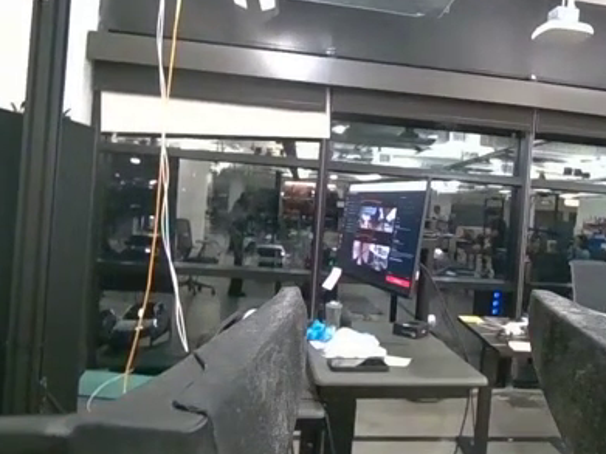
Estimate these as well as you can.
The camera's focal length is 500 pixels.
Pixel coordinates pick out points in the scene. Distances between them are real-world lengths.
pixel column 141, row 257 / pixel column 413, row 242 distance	8.8 feet
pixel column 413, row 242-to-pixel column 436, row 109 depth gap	6.9 feet
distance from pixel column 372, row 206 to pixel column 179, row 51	7.6 feet
